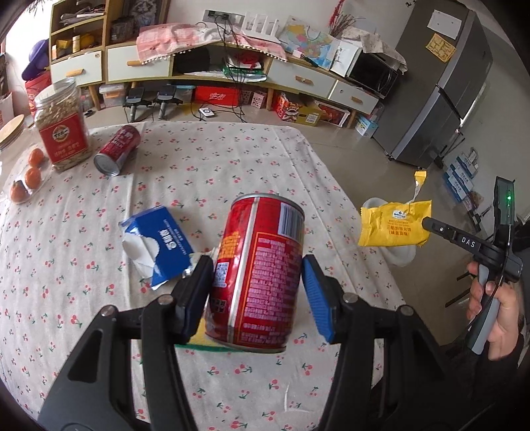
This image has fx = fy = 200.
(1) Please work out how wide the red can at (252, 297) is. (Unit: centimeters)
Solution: 4.2 cm
